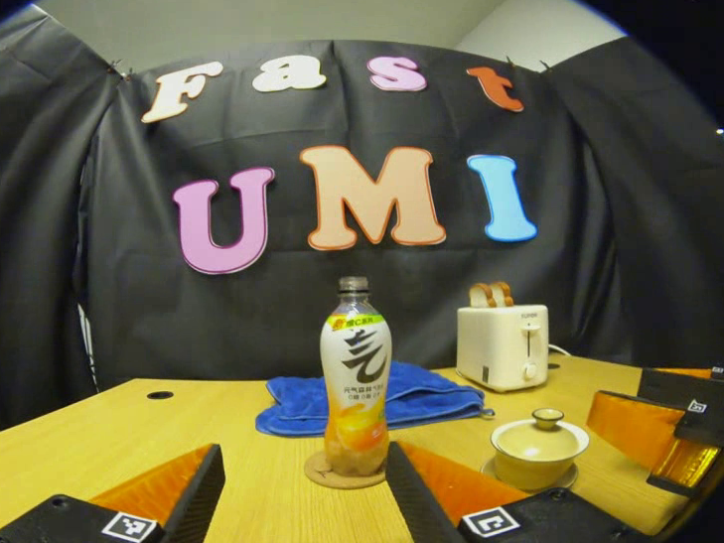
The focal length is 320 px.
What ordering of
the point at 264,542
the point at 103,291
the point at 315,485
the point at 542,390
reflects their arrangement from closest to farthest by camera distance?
the point at 264,542, the point at 315,485, the point at 542,390, the point at 103,291

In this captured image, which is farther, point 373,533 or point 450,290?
point 450,290

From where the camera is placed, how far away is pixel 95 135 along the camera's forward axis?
2.271 ft

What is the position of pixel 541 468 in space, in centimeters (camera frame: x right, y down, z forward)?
(14.7, 15.6, 16.7)

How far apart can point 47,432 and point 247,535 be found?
38.6cm

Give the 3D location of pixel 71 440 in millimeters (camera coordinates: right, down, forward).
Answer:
(-380, 248, 228)

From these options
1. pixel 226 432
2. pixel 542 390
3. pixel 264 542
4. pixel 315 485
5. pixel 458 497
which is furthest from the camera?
pixel 542 390

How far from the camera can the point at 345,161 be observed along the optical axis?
81.6cm

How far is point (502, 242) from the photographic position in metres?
0.828

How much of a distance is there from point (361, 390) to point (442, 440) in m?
0.174

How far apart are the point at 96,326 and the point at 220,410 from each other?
516 millimetres

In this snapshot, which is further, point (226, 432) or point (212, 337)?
point (212, 337)

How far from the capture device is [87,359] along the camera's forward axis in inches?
24.20

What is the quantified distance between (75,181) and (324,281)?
0.845 m

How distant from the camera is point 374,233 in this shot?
0.793 metres

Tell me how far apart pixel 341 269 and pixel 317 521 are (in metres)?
0.646

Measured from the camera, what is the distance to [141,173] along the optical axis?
2.421ft

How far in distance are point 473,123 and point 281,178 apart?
25.33 inches

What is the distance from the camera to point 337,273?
775mm

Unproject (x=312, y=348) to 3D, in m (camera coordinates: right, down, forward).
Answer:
(-0.118, 0.213, 0.741)

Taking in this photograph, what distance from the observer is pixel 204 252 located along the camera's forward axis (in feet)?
2.428

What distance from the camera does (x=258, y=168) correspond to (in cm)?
79.1

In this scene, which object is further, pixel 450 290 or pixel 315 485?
pixel 450 290
